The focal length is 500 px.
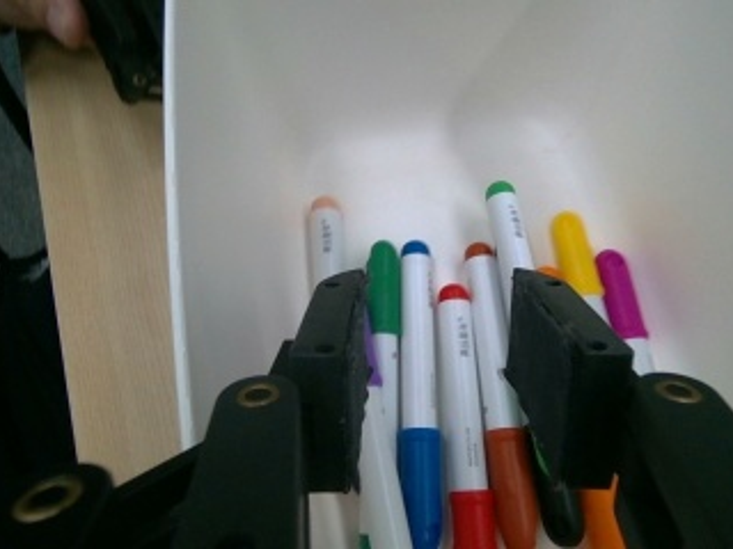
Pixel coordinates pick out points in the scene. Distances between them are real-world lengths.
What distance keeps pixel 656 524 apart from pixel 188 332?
7.4cm

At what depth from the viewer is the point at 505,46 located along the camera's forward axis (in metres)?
0.239

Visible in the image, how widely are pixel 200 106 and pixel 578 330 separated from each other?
10.6cm

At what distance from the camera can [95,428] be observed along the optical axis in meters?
0.228

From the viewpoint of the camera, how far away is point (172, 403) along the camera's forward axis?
0.231 meters

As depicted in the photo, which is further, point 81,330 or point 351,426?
point 81,330

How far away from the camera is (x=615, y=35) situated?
21.5 centimetres

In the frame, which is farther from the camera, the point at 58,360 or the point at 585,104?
the point at 58,360

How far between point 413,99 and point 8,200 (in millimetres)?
1095

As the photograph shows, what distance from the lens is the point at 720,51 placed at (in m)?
0.171

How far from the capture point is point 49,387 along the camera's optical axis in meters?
0.308

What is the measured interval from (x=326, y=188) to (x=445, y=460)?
14.8cm

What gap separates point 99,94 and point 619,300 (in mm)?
310

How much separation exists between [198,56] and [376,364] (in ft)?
0.440

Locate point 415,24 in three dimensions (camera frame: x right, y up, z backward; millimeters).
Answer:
(23, 113, -222)

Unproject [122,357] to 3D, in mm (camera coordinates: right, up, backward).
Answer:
(-114, -39, -240)

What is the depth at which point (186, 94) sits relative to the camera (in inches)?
4.67

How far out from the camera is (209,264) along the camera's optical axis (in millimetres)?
110

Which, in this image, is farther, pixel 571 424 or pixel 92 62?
pixel 92 62

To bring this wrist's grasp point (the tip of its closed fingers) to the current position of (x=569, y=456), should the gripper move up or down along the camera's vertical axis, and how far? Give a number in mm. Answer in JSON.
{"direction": "down", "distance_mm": 21}

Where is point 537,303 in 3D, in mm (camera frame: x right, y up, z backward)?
(30, -5, -85)

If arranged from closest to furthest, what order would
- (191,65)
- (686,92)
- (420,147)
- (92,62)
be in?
(191,65), (686,92), (420,147), (92,62)

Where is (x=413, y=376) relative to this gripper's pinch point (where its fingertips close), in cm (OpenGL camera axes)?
(0.4, -3.7, -9.8)

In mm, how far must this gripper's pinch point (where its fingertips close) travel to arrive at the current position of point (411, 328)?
109

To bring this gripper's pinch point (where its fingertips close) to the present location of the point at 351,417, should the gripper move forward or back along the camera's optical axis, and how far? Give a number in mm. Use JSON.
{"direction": "back", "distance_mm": 32}

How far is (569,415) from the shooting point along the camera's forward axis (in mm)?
71

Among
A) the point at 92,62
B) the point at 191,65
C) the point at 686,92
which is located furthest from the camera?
the point at 92,62
